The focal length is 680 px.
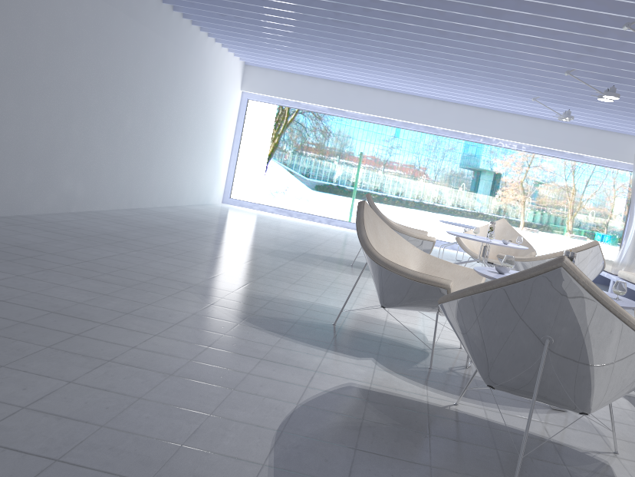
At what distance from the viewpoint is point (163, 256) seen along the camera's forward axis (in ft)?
17.4

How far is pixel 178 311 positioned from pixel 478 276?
1752 mm

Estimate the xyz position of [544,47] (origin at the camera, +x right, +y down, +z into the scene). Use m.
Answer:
(2.17, -1.83, 6.40)

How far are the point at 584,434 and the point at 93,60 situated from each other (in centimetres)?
572

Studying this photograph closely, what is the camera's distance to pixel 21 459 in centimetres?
179

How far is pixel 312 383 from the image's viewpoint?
285cm

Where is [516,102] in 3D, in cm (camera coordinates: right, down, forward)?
(302, -206, 1016)

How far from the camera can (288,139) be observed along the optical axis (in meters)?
13.6

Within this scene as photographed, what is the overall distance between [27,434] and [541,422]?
2031mm

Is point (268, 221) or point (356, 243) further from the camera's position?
point (268, 221)

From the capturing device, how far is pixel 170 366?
2.73 meters

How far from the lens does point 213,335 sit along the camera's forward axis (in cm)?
332

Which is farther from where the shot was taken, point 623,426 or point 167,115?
point 167,115

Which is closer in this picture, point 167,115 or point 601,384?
point 601,384

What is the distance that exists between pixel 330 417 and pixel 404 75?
788 centimetres

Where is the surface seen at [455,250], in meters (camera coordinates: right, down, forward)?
(2.38, 0.20, 11.65)

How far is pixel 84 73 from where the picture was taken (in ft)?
21.7

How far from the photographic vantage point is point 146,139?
835 cm

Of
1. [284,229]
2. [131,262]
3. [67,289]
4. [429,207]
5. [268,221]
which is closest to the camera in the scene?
[67,289]

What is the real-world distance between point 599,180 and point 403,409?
11.4 metres

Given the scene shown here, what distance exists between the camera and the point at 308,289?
5088 mm

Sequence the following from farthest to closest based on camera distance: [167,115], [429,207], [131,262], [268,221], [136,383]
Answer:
[429,207] → [268,221] → [167,115] → [131,262] → [136,383]

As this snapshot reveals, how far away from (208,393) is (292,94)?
971 cm
